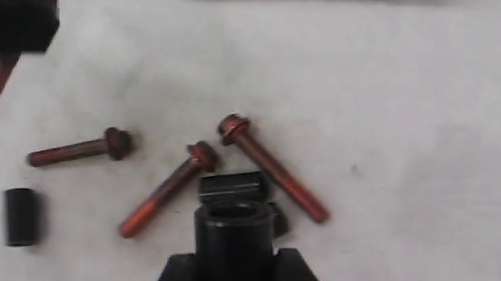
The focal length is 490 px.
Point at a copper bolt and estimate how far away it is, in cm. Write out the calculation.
Pixel: (234, 126)
Endpoints: (222, 120), (322, 205)
Apparent span = √((322 - 222)² + (205 - 120)²) = 131 px
Physical span ≈ 6.4 cm
Distance = focal length · physical span / apparent span = 490 · 6.4 / 131 = 23.9 cm
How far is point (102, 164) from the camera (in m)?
0.268
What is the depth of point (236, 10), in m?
0.254
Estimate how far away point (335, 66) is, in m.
0.234
